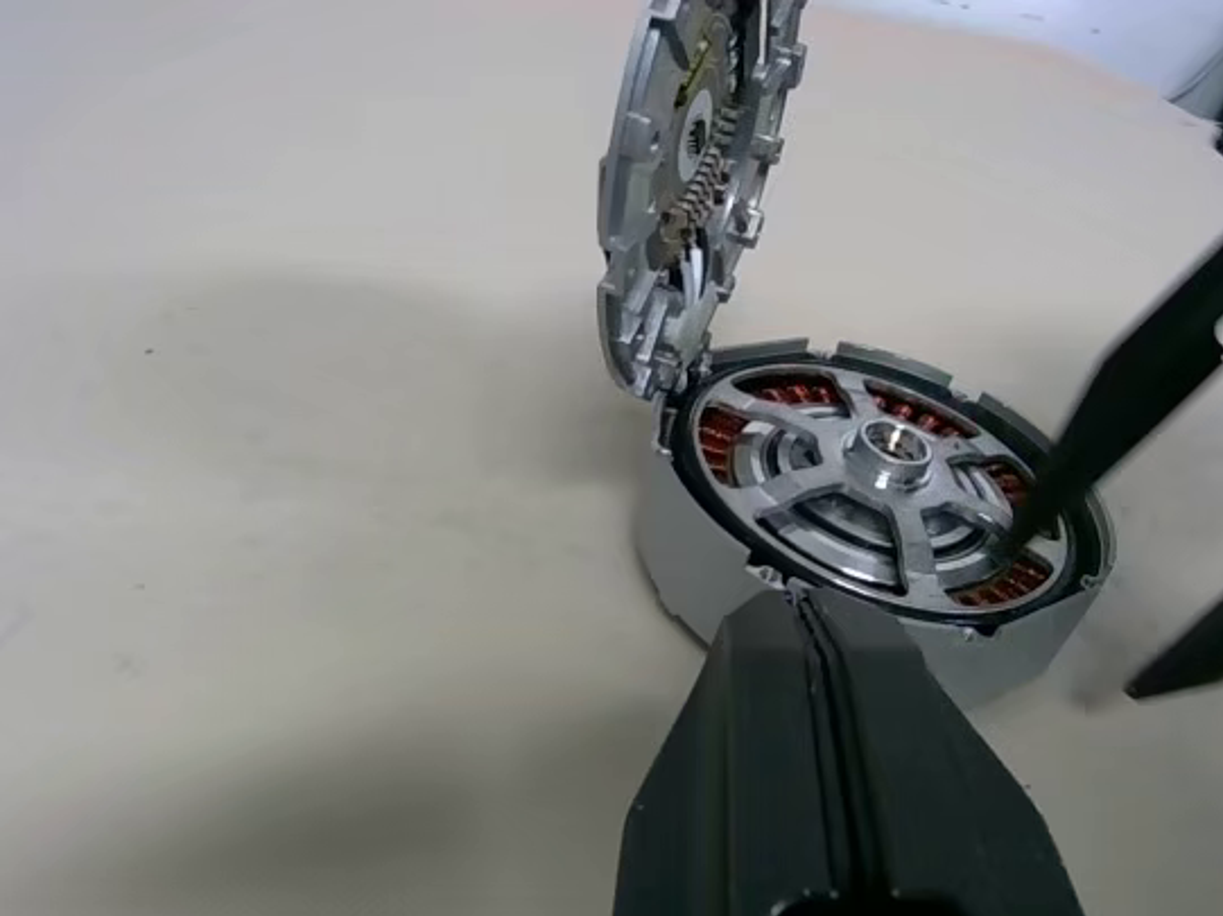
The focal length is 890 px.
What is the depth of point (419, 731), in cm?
13.8
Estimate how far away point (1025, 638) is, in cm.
16.0
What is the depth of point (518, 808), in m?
0.130
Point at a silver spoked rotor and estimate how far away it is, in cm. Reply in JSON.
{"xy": [887, 491], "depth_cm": 17.2}
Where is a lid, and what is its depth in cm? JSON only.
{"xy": [715, 66], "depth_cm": 14.1}
